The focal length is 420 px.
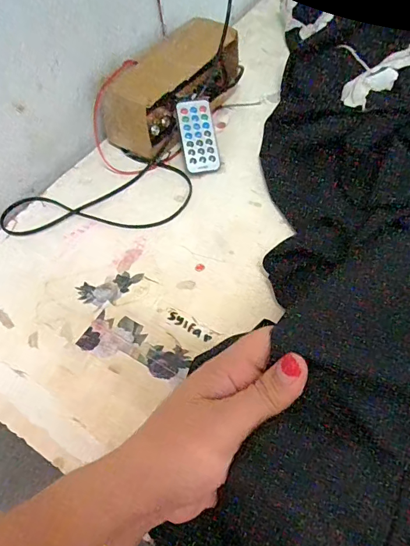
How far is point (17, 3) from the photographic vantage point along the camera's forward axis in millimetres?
371

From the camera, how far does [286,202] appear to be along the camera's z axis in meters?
0.44

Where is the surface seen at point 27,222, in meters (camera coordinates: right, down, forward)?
(-0.190, -0.054, 0.444)

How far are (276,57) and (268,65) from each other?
26mm

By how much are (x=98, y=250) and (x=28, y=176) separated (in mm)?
125

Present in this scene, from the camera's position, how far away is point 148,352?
360mm

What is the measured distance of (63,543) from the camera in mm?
218

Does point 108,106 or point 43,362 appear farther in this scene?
point 108,106

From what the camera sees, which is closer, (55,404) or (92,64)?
(55,404)

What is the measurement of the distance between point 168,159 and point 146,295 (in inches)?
7.34

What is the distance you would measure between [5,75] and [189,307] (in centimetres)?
27.9

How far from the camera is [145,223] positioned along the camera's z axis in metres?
0.44

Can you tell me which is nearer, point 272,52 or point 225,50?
point 225,50

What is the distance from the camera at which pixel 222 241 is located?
42.0 centimetres

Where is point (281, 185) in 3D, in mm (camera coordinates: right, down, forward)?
(82, -94, 448)

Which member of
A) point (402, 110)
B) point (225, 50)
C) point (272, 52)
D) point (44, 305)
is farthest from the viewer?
point (272, 52)

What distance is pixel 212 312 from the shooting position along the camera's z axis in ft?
1.25

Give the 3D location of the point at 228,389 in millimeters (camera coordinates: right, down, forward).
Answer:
(12, 60, 212)

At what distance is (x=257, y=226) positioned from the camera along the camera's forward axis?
0.43 meters

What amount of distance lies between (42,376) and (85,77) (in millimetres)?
328

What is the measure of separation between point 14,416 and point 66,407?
4.0 cm

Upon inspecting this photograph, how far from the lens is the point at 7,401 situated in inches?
13.36

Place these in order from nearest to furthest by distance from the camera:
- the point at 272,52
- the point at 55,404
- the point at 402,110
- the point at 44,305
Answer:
1. the point at 55,404
2. the point at 44,305
3. the point at 402,110
4. the point at 272,52
